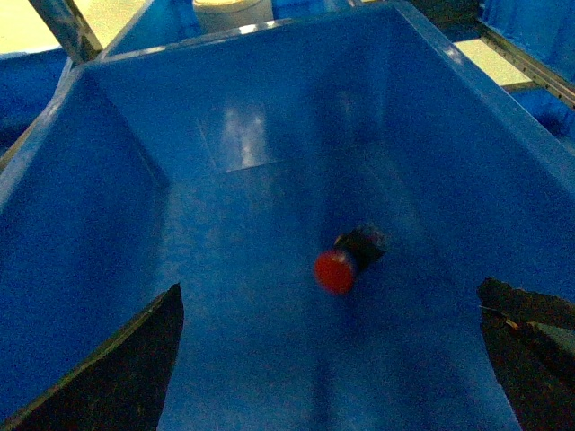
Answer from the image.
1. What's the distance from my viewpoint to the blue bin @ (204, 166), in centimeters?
The blue bin @ (204, 166) sits about 48.1 centimeters away.
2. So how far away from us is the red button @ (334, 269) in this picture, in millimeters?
The depth is 328 millimeters.
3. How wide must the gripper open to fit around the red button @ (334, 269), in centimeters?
Around 3.9 centimeters across.
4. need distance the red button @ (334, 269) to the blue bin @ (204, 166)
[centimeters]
Just about 24.9 centimeters.
